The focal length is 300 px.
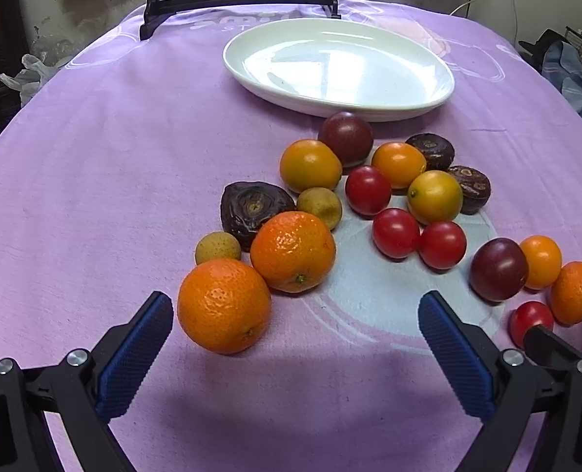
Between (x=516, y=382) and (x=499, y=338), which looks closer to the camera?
(x=516, y=382)

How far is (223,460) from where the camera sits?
0.114 m

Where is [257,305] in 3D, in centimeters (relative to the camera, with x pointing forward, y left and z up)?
(12.9, 1.5, -3.1)

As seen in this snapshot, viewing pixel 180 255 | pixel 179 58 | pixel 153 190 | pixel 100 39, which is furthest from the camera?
pixel 100 39

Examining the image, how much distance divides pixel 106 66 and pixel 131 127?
0.627 feet

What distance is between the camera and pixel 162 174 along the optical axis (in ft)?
0.697

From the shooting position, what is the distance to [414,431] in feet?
0.393

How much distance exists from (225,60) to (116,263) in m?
0.211

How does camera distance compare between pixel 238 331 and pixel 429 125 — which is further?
pixel 429 125

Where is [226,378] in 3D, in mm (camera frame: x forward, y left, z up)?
(138, 33, -73)

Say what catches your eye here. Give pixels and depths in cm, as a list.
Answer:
- purple cloth [104,164]: 21.7 cm

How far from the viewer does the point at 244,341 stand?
5.05 inches

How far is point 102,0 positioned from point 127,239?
1.306 metres

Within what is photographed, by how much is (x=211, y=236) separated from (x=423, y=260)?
0.128 meters

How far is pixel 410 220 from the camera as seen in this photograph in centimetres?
16.7

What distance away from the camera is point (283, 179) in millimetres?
194

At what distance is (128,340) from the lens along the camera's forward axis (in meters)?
0.079

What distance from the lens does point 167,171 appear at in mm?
214
